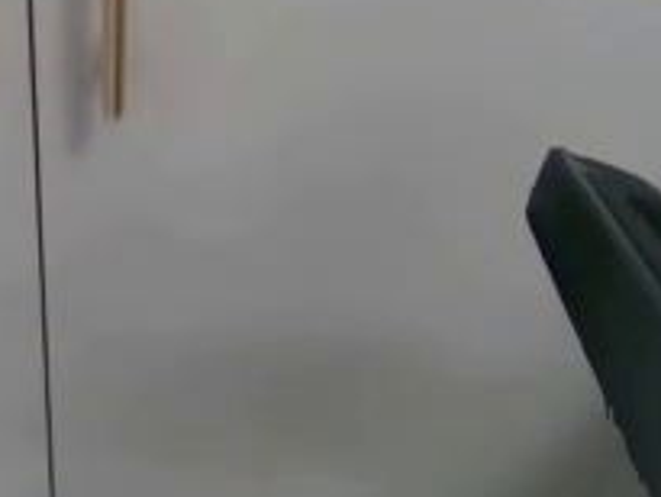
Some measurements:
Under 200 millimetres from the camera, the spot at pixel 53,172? No
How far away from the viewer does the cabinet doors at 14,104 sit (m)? The depth is 0.477 metres.
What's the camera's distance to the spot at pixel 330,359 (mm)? I'd say 649 millimetres.
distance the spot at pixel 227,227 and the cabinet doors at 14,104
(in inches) I'd say 5.3 inches.
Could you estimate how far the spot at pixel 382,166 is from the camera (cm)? Roughly 54.1 centimetres.
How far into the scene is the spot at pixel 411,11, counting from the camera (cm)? Its depth is about 47.8 centimetres.
